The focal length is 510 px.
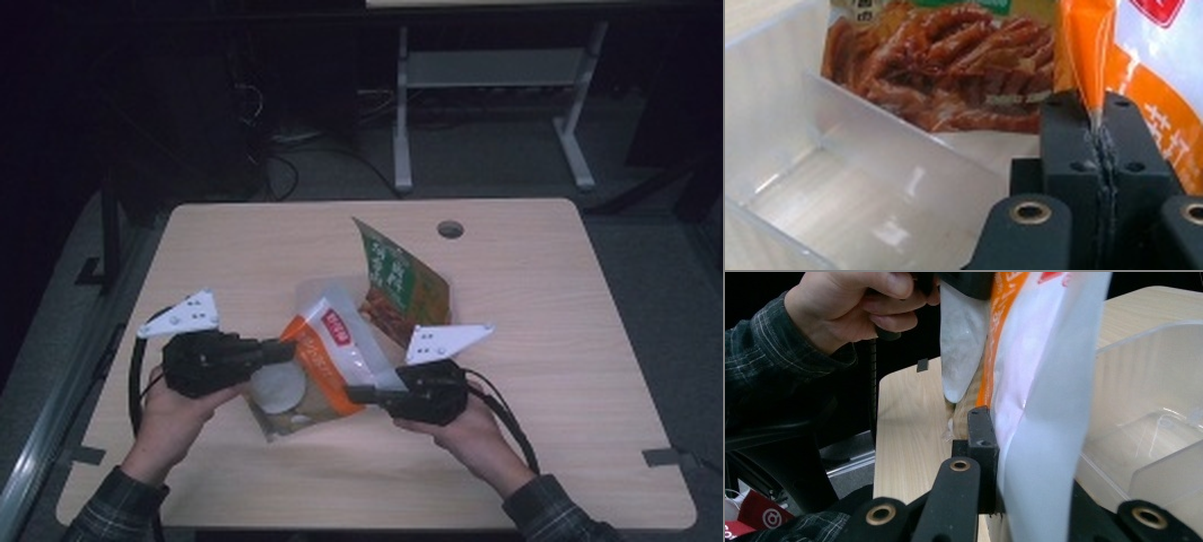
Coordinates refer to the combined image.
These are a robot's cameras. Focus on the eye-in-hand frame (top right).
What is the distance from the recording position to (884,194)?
0.31 metres

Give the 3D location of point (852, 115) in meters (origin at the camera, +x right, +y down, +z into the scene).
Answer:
(-0.058, -0.011, 0.283)

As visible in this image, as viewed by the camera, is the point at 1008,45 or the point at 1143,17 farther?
the point at 1008,45

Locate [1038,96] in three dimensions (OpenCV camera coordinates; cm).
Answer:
(4.7, -2.4, 31.3)

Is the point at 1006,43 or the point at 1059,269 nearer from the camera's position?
the point at 1059,269

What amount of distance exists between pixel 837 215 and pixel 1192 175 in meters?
0.20

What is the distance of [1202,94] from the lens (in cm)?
15.3

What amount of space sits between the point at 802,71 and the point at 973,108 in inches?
3.90

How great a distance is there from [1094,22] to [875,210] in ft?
0.74

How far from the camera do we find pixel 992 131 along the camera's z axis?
335mm

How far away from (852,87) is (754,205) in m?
0.08

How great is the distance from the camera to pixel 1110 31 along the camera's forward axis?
0.10 metres

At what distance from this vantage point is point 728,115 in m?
0.27

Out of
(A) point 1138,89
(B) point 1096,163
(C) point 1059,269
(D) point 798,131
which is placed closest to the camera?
(C) point 1059,269

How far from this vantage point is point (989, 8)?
0.27m

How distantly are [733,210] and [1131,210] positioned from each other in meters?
0.16

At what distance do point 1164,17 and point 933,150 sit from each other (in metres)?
0.14

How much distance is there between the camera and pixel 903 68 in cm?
29.2

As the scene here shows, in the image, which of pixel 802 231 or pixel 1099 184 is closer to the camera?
pixel 1099 184

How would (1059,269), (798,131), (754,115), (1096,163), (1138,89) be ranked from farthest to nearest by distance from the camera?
(798,131) → (754,115) → (1138,89) → (1096,163) → (1059,269)

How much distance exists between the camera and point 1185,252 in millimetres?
62

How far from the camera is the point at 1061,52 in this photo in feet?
0.34

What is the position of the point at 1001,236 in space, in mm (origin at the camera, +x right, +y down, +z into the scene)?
(5, 13, 68)
